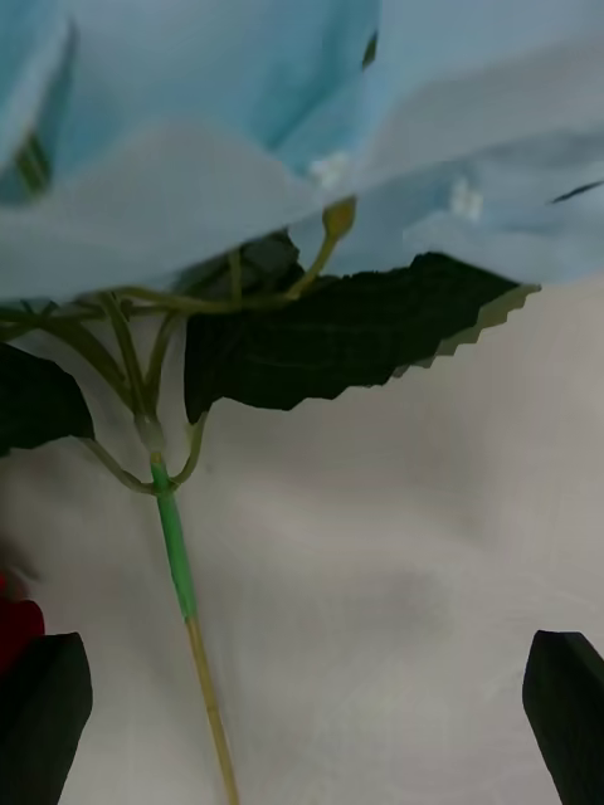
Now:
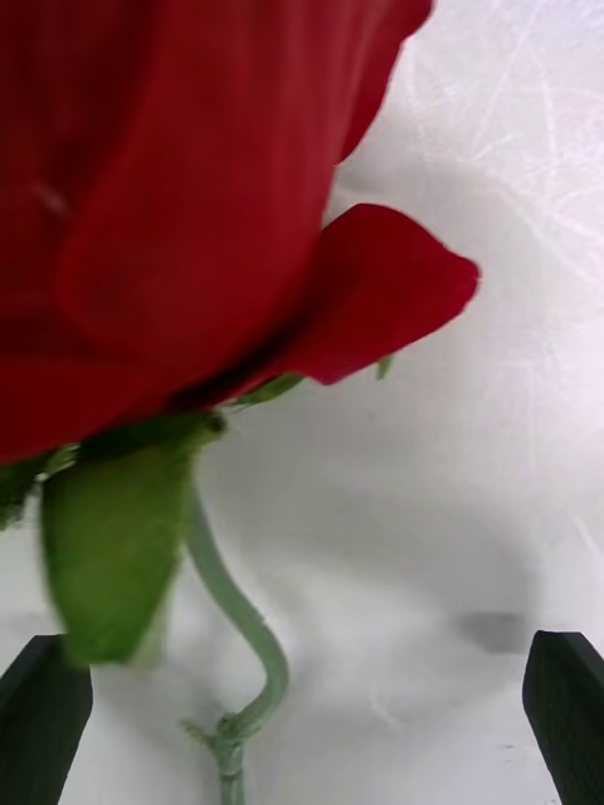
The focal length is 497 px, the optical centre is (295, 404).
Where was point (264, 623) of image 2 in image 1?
out of view
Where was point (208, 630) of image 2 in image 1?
out of view
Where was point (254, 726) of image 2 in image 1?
out of view
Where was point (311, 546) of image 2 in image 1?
out of view
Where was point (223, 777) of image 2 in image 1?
out of view
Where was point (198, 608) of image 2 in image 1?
out of view
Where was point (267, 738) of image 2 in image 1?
out of view
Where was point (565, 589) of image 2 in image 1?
out of view
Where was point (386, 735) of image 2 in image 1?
out of view
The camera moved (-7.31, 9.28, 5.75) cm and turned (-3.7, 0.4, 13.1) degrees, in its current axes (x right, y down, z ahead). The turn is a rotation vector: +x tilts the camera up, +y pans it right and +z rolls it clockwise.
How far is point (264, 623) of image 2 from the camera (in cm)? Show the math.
In image 1: out of view, so can't triangulate
Depth ≈ 10.8 cm
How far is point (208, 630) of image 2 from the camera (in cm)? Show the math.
In image 1: out of view, so can't triangulate
Depth ≈ 10.9 cm
